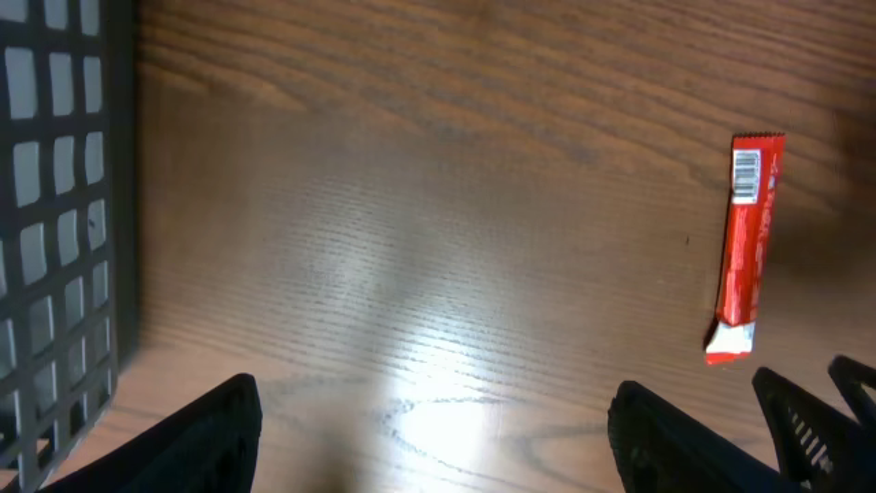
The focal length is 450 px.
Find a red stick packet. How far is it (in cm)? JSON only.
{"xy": [758, 148], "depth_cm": 27.0}
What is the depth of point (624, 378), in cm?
32.6
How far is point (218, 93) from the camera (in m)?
0.267
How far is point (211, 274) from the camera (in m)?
0.304
